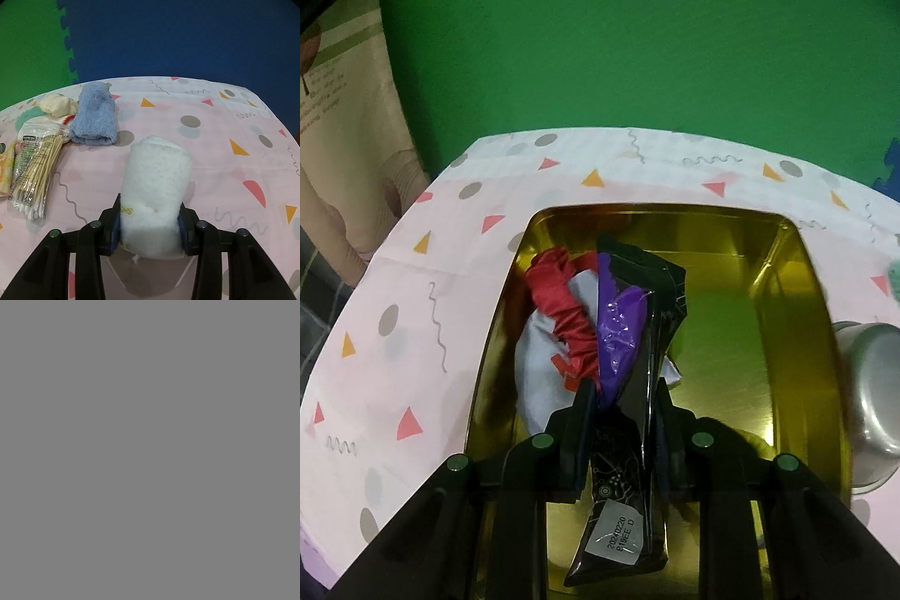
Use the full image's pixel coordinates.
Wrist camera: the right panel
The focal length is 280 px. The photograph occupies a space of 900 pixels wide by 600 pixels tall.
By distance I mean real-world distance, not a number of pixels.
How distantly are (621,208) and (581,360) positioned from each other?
0.098m

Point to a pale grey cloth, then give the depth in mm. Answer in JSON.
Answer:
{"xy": [537, 368], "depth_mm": 148}

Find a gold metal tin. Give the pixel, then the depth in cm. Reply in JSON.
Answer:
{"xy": [790, 257], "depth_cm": 15.2}

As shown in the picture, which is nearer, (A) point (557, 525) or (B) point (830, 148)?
(A) point (557, 525)

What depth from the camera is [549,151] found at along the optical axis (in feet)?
1.044

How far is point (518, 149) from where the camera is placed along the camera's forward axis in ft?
1.103

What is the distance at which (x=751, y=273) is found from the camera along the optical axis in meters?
0.187

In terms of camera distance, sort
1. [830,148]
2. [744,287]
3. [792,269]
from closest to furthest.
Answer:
[792,269] < [744,287] < [830,148]

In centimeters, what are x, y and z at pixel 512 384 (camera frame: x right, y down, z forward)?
(-5.0, 4.7, 15.0)

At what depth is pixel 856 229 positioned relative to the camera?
0.199 m

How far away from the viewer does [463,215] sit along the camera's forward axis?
273 millimetres

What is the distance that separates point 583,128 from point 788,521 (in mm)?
423

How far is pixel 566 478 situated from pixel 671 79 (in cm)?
38.0

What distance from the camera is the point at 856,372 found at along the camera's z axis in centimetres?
10.4

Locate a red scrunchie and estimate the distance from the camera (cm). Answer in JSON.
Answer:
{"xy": [563, 305], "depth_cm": 15.3}

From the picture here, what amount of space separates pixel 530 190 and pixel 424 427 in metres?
0.237

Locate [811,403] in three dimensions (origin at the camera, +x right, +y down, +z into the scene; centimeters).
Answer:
(11.2, 5.4, 11.4)

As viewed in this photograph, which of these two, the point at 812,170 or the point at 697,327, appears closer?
the point at 697,327

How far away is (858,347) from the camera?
4.40 inches

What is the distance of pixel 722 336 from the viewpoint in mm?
165
